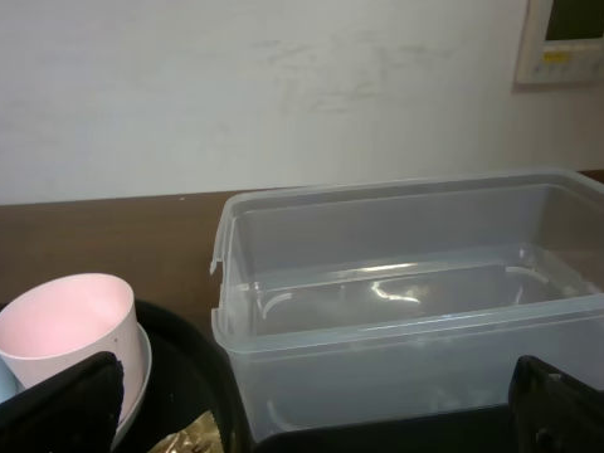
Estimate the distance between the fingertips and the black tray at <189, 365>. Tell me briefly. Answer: About 25 cm from the black tray at <189, 365>.
